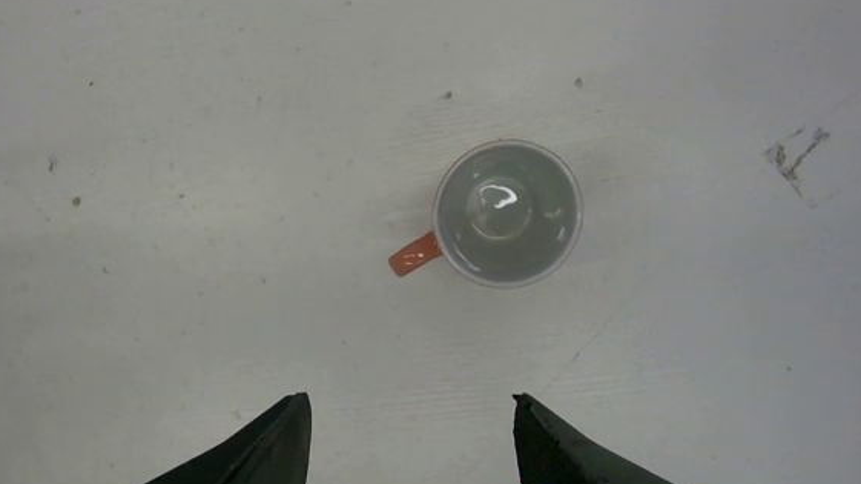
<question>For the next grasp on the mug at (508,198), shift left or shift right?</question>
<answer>right</answer>
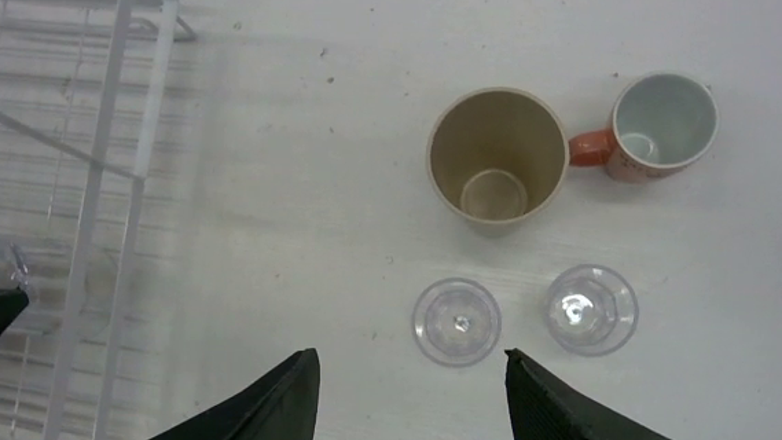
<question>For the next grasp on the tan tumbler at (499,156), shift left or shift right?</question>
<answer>right</answer>
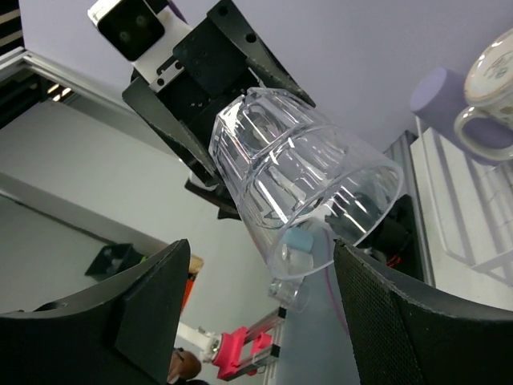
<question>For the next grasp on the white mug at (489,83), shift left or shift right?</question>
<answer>right</answer>
